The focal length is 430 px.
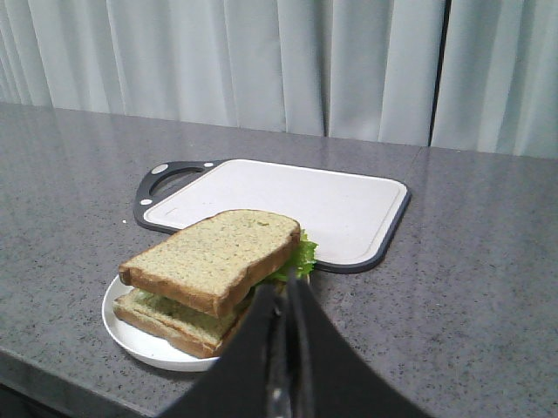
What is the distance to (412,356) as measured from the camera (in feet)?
1.10

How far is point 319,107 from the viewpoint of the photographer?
832mm

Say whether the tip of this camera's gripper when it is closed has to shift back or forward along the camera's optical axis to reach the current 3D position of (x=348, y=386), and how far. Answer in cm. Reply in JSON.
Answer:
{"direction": "back", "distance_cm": 4.8}

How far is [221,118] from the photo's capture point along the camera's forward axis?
3.099 ft

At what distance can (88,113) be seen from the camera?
1.09 metres

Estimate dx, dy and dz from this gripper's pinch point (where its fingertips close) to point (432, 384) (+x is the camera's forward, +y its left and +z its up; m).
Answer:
(0.196, -0.110, -0.102)

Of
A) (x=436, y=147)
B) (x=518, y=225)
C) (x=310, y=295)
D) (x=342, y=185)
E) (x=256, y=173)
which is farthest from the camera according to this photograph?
(x=436, y=147)

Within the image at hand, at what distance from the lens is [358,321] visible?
37.3cm

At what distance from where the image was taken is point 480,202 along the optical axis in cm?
56.9

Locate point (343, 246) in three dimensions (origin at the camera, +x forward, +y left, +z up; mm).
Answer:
(469, -73, -52)

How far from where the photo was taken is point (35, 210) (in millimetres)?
599

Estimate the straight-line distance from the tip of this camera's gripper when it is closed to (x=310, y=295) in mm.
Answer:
16

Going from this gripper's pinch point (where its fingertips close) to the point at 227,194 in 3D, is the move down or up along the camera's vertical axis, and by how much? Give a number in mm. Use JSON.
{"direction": "up", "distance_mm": 38}

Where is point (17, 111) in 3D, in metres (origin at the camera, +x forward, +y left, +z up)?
(1.128, 0.675, 0.227)

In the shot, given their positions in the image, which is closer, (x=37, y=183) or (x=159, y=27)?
(x=37, y=183)

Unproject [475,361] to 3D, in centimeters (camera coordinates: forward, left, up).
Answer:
(33.0, -15.2, -12.4)

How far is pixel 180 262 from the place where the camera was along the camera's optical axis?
14.00 inches

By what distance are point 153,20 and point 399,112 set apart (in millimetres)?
549

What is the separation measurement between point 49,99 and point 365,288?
1073 mm

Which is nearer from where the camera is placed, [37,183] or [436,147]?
[37,183]

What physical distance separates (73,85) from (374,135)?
0.77 m

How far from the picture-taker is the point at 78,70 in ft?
3.51

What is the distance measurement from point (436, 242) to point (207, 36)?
2.067 feet

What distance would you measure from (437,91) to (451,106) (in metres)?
0.04

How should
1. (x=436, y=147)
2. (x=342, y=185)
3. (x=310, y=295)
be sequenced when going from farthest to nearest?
(x=436, y=147) → (x=342, y=185) → (x=310, y=295)

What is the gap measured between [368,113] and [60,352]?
0.64m

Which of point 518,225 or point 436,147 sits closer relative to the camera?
point 518,225
